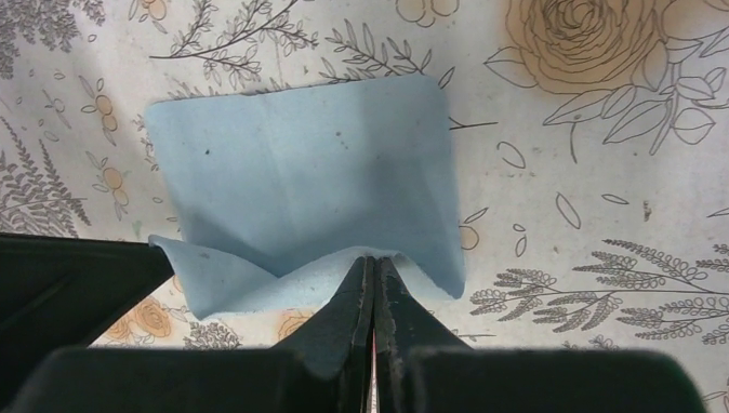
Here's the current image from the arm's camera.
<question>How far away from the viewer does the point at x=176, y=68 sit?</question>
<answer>187 millimeters</answer>
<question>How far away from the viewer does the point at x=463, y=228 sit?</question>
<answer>160 millimeters</answer>
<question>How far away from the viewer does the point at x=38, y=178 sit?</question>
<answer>256 millimeters</answer>
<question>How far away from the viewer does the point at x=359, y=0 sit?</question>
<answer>145 millimeters</answer>
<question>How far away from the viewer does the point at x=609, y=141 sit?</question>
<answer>131 millimeters</answer>
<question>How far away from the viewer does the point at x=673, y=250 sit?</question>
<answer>134 millimeters</answer>
